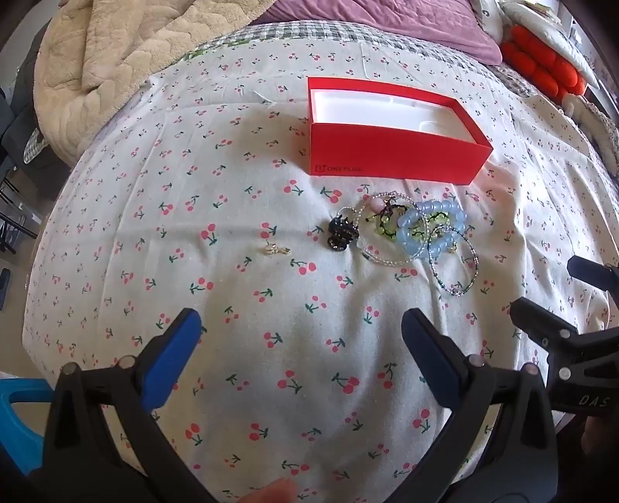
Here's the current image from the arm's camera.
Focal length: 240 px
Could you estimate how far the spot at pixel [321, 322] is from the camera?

5.8 inches

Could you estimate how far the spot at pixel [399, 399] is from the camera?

4.8 inches

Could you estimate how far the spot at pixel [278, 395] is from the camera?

5.1 inches

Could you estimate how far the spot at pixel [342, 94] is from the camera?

8.3 inches

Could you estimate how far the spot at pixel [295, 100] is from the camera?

10.3 inches

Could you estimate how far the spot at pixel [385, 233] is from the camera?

7.2 inches

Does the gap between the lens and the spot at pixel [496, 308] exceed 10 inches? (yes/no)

no

